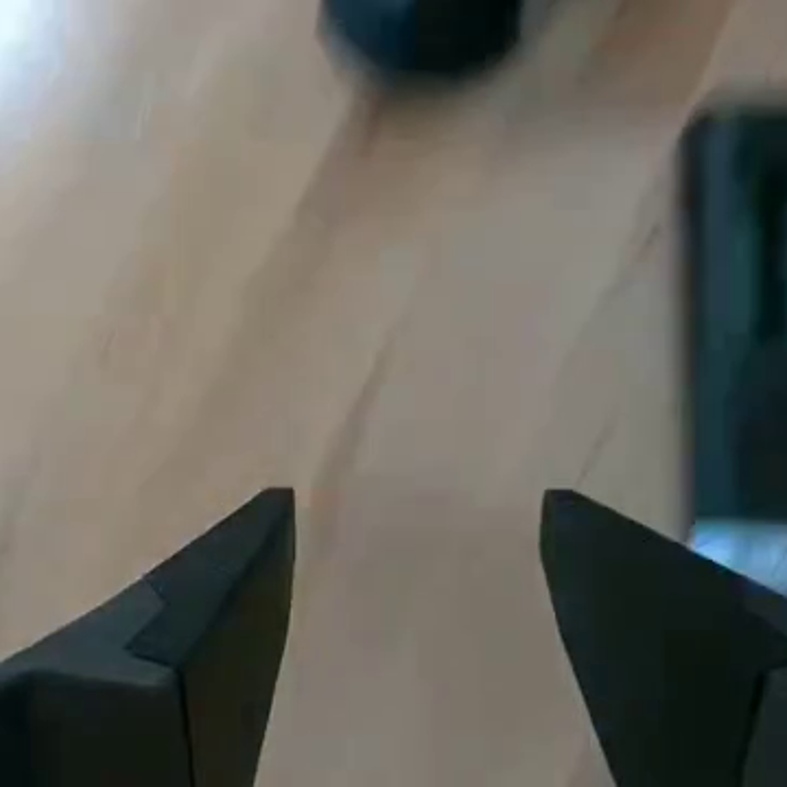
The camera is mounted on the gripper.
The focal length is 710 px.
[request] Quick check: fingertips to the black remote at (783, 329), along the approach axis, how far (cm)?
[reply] The black remote at (783, 329) is 6.2 centimeters ahead.
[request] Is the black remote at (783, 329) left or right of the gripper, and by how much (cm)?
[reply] Best guess: 9.0 centimeters to the right.
